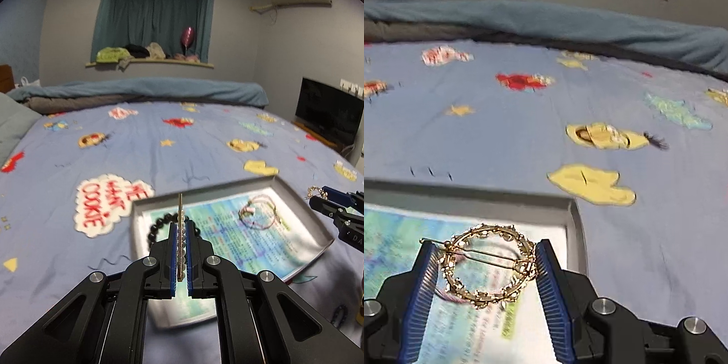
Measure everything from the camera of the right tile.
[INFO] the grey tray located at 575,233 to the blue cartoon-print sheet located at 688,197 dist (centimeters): 18.3
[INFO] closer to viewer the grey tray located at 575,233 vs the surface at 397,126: grey tray located at 575,233
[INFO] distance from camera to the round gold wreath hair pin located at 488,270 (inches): 9.2
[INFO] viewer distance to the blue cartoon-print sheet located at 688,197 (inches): 13.7
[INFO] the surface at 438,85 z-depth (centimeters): 58.8
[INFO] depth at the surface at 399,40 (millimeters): 911
